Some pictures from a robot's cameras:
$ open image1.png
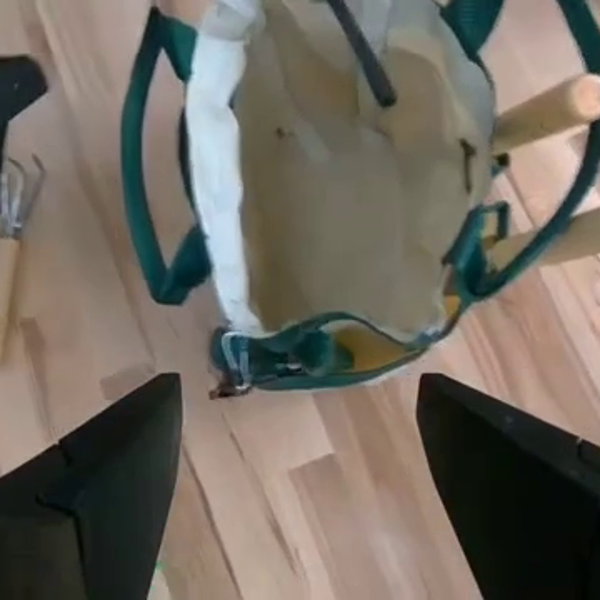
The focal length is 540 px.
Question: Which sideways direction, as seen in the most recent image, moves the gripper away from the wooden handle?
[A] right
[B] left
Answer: A

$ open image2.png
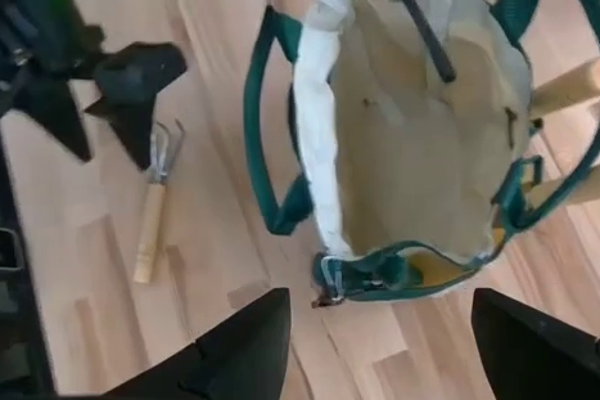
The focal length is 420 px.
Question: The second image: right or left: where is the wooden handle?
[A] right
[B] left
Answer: B

